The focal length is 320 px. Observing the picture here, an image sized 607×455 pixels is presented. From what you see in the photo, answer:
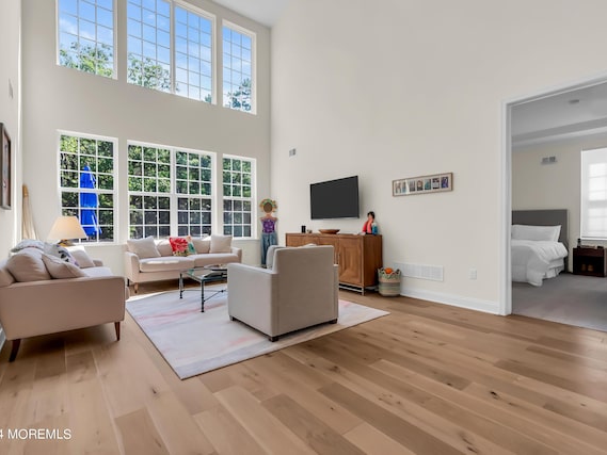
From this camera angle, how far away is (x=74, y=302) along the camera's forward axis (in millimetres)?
2602

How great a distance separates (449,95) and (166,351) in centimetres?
414

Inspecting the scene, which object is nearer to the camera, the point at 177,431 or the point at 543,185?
the point at 177,431

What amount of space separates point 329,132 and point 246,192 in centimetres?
242

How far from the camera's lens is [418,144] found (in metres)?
4.25

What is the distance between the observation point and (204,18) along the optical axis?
6478mm

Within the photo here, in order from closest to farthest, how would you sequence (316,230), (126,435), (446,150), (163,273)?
(126,435)
(446,150)
(163,273)
(316,230)

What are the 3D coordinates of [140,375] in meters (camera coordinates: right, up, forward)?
(-1.10, -1.00, 2.16)

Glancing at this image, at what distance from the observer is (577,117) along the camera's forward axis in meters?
5.38

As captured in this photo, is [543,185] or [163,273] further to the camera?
[543,185]

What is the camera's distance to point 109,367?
2.29 meters

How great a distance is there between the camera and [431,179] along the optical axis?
4.11m

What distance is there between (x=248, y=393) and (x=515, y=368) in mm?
1829

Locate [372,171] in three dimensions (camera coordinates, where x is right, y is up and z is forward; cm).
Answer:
(107, 87, 489)

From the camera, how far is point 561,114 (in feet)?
17.1

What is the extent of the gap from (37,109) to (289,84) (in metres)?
4.32

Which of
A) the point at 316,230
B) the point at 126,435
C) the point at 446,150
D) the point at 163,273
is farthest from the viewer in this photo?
the point at 316,230

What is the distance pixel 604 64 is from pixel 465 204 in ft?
5.57

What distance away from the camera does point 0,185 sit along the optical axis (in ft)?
8.73

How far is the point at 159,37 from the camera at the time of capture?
5.95 metres

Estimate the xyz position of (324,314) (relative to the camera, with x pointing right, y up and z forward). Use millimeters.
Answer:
(211, -864, 3139)

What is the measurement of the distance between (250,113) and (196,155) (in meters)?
1.55
